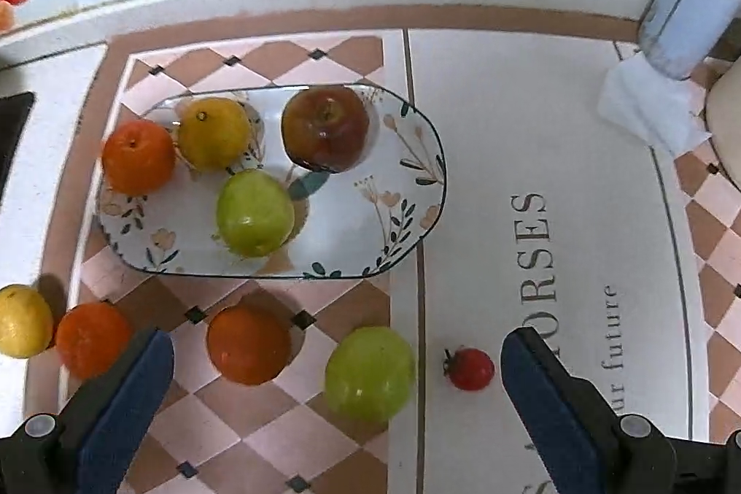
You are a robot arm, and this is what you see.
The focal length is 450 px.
(1) If the green apple at (255, 208) got shoved away from the lemon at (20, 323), would it move to the right from the camera's view?
[A] no
[B] yes
Solution: [B]
(2) To grab the lemon from the side while staying clear of the green apple at (255, 208), approach from its right or left side, camera's view?
[A] left
[B] right
Solution: [A]
(3) Scanning this photo from top to bottom, which do you reach first, the dark red apple at (324, 119) or the lemon?
[A] the lemon
[B] the dark red apple
Solution: [B]
